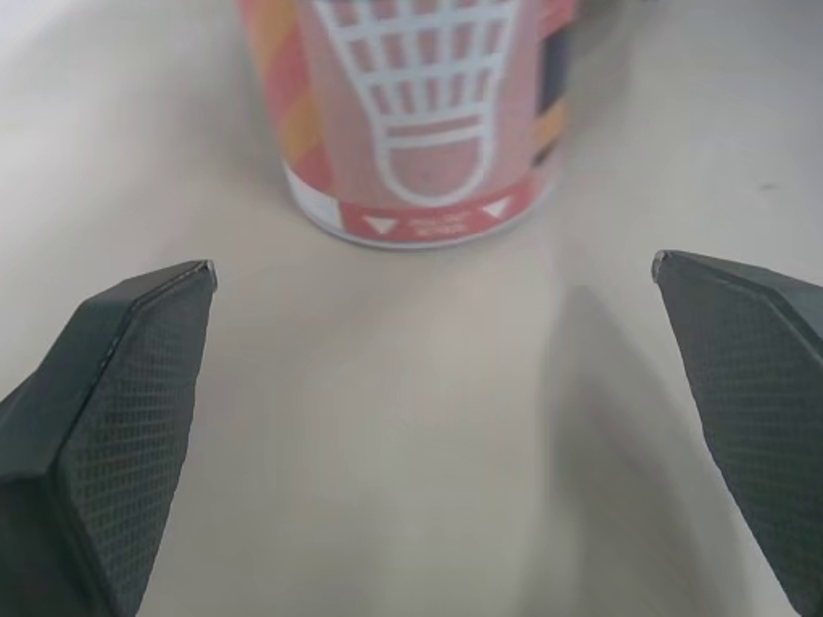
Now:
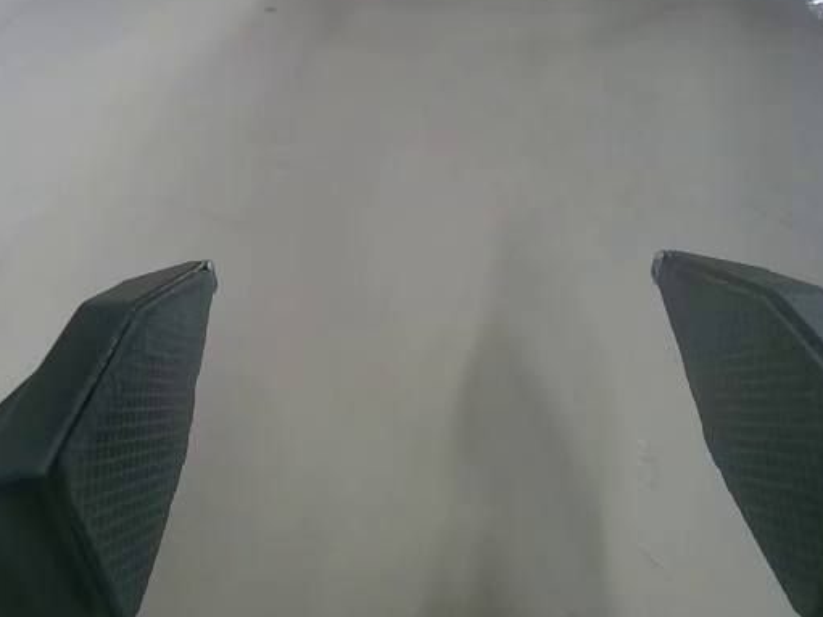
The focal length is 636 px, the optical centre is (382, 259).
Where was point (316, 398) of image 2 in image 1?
[390, 310]
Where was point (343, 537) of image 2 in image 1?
[439, 451]
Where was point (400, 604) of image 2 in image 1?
[509, 518]
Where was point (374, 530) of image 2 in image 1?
[471, 443]
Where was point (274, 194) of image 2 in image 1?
hidden
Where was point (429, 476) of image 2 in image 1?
[522, 386]
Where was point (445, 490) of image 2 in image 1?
[542, 400]
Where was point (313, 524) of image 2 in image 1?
[404, 438]
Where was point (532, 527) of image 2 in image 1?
[642, 435]
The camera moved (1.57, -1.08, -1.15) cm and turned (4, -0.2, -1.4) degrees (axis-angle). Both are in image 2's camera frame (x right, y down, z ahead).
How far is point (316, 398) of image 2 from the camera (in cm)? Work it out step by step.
In image 1: (390, 310)
Lens distortion: small
With the camera's turn undone = (390, 310) rotated by (-4, 0.2, 1.4) degrees = (390, 355)
Disparity in x = 390 − 316 = 74 px
Pixels from centre = 390 − 382 = 8 px
Depth = (focal length × move right − pixels from centre × move ahead) ÷ disparity = (636 × 1.57 − 8 × (-1.15)) ÷ 74 = (998.52 − (-9.2)) ÷ 74 = 1007.72 ÷ 74 = 13.6 cm
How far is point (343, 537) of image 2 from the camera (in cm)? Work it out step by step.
In image 1: (439, 451)
Lens distortion: small
With the camera's turn undone = (439, 451) rotated by (-4, 0.2, 1.4) degrees = (437, 502)
Disparity in x = 437 − 343 = 94 px
Pixels from centre = 437 − 382 = 55 px
Depth = (focal length × move right − pixels from centre × move ahead) ÷ disparity = (636 × 1.57 − 55 × (-1.15)) ÷ 94 = (998.52 − (-63.25)) ÷ 94 = 1061.77 ÷ 94 = 11.3 cm
